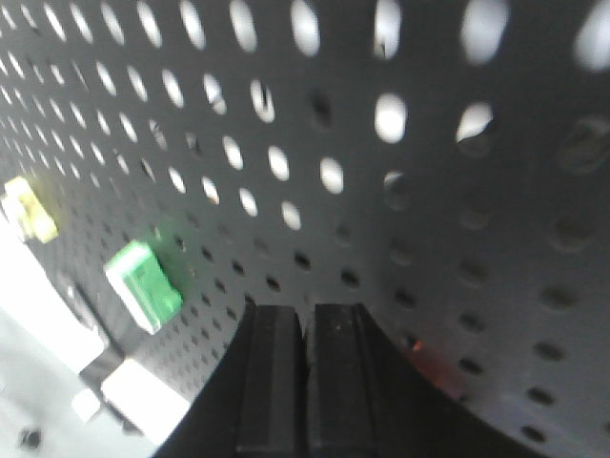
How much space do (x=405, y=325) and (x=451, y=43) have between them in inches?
3.12

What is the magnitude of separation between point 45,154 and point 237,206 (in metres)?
0.135

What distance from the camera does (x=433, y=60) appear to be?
0.089 m

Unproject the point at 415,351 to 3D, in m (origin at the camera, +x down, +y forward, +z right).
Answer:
(0.040, 0.138, 0.032)

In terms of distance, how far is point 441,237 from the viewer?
11.0 cm

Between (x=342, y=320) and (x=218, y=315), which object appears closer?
(x=342, y=320)

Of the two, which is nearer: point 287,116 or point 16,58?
point 287,116

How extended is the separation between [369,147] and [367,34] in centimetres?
2.5

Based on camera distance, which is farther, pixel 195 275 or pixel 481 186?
pixel 195 275

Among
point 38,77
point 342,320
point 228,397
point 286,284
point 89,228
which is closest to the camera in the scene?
point 228,397

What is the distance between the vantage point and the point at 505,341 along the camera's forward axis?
4.54 inches

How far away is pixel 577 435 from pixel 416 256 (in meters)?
0.060

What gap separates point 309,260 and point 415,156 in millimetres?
54

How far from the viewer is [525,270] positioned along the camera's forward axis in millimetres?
101

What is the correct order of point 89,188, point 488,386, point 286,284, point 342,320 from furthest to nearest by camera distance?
point 89,188, point 286,284, point 488,386, point 342,320

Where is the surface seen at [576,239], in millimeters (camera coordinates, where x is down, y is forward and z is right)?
(5, 91, 52)

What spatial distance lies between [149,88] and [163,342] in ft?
0.621

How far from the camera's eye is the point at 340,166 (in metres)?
0.117

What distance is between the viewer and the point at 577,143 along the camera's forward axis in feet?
0.265

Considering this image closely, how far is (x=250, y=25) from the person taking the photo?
109mm

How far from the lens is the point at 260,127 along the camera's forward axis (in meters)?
0.125

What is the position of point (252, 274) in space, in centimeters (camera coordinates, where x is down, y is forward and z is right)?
(2.1, 16.9, -1.9)

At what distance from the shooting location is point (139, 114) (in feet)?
0.506
